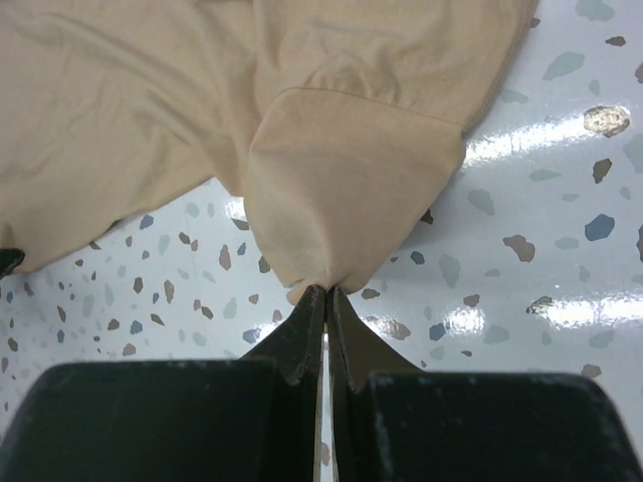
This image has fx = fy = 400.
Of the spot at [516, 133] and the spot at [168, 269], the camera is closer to the spot at [516, 133].
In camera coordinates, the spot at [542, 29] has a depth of 22 cm.
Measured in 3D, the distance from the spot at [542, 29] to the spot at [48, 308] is 52 cm.
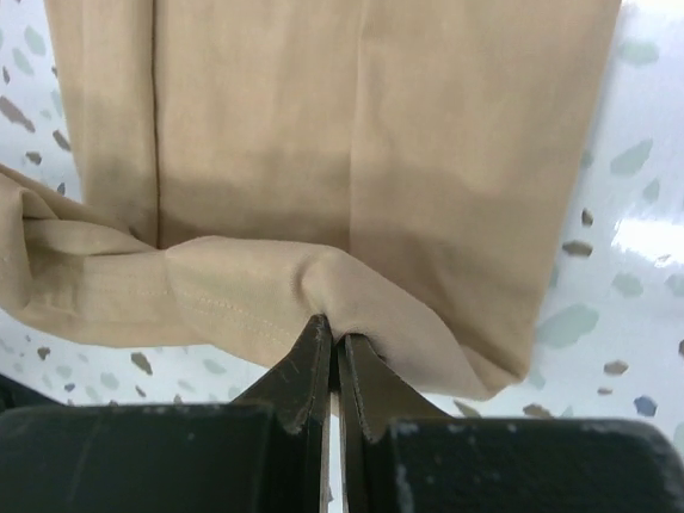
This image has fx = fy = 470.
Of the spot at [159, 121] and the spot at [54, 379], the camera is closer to the spot at [159, 121].
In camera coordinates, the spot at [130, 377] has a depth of 33 cm.
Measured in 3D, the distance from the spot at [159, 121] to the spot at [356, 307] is 16 cm.
